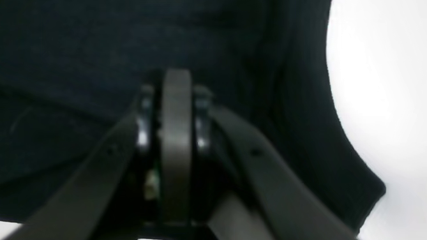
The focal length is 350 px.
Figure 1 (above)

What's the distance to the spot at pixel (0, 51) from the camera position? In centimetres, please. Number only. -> 21.2
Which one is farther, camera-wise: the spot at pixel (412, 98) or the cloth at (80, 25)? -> cloth at (80, 25)
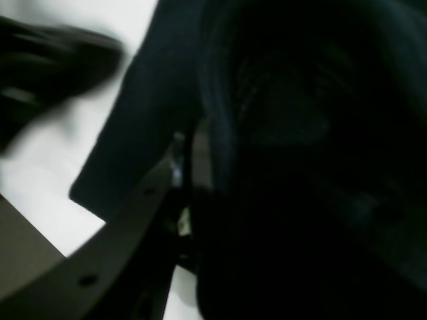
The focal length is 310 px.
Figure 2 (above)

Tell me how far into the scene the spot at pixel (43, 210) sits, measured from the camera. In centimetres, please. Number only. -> 24.3
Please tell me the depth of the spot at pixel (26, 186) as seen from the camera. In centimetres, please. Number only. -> 24.8
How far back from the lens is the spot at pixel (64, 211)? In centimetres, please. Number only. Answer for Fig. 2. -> 23.5
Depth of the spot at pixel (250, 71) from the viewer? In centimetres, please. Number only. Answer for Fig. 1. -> 18.2
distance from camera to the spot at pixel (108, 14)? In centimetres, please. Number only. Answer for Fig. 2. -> 21.0
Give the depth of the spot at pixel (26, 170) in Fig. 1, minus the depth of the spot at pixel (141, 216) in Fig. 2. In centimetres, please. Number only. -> 13.6
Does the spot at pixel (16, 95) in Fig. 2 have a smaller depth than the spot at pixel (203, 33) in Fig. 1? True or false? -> false
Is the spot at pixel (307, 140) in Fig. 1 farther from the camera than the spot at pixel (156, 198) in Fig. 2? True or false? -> true
